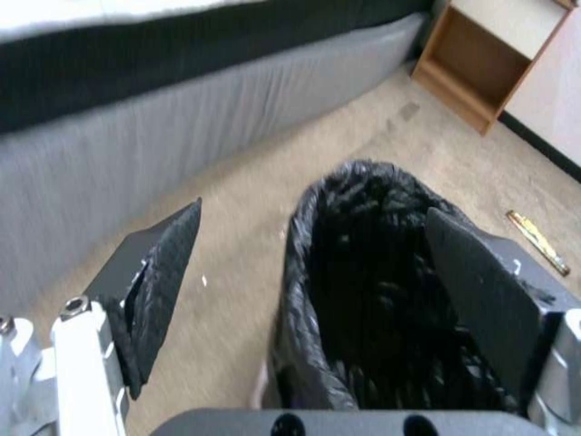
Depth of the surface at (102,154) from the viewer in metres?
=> Its depth is about 0.386 m.
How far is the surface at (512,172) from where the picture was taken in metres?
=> Around 1.234 m.
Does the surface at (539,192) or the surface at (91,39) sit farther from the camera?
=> I think the surface at (539,192).
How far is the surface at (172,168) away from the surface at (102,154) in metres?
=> roughly 0.157 m
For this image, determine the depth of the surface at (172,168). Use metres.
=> Maybe 0.540 m.
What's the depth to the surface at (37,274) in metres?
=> Depth: 0.384 m.
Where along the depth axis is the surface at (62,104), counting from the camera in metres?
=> About 0.303 m.
